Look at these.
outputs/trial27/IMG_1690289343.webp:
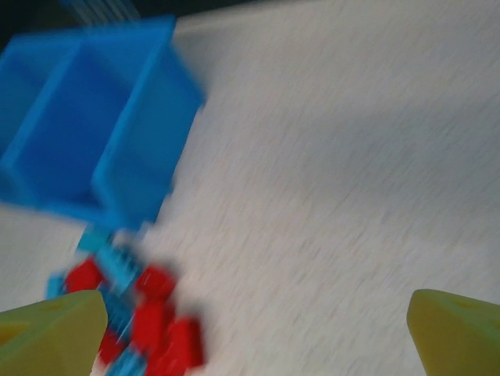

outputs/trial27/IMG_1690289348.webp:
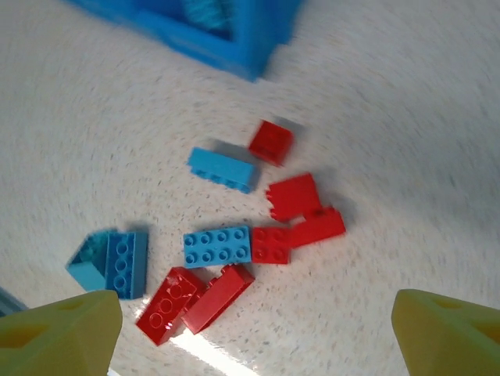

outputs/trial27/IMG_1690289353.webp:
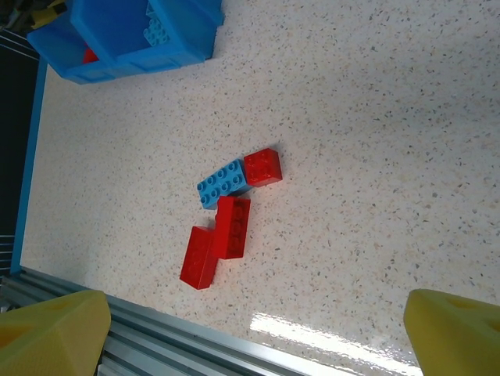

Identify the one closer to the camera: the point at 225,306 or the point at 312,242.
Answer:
The point at 312,242.
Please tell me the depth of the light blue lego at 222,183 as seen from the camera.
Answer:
330 mm.
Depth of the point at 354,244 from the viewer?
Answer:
269 mm.
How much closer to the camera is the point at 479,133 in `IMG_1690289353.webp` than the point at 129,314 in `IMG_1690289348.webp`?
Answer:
79 mm.
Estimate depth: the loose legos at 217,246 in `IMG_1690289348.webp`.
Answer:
276 mm.
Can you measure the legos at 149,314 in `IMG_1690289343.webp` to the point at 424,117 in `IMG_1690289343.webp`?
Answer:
354 mm.
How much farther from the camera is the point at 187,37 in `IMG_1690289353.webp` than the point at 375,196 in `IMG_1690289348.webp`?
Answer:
80 mm.
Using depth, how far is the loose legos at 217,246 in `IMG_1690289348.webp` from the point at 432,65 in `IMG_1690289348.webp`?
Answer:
256 mm.
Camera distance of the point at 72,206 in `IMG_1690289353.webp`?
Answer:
553 mm.
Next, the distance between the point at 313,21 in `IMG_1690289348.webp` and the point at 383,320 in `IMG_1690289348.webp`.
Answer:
292 mm.
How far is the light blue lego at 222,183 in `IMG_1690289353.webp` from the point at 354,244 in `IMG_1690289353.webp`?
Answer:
146 mm.
